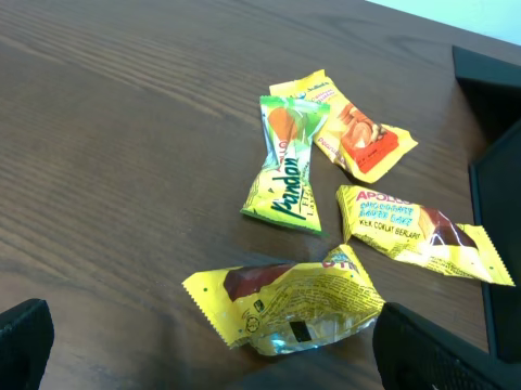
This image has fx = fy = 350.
1. Compared with the jaws, is the yellow snack packet at (x=287, y=308) on the left or the right?
right
2. From the camera, how far is the yellow snack packet at (x=287, y=308)?
18.1 centimetres
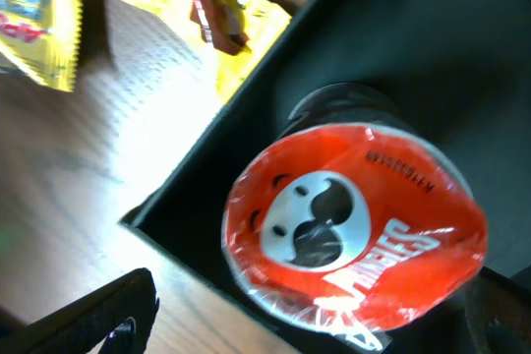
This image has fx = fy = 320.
3. Compared with the jaws, is the yellow packet at (x=35, y=24) on the left or the right?
left
4. From the camera, how far is the yellow packet at (x=35, y=24)?
15.5 centimetres
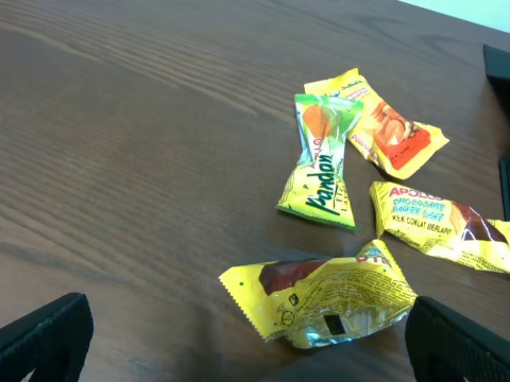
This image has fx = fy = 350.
5. Compared with the jaws, is the yellow snack packet at (x=321, y=301) on the left or the right?
right
6. From the camera, how far is the yellow snack packet at (x=321, y=301)?
18.1 centimetres
